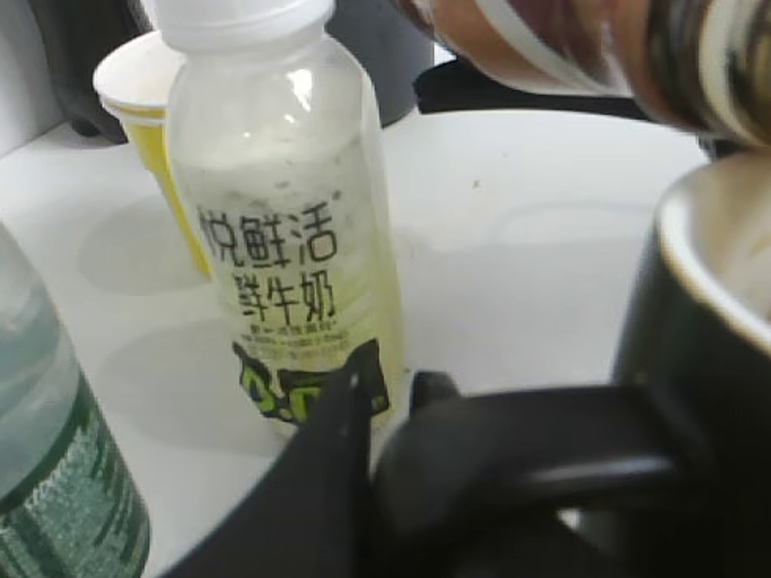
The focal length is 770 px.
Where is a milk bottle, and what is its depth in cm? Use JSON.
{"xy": [280, 181], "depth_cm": 17.9}
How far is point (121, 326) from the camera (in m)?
0.291
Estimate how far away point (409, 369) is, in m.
0.254
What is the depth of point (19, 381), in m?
0.142
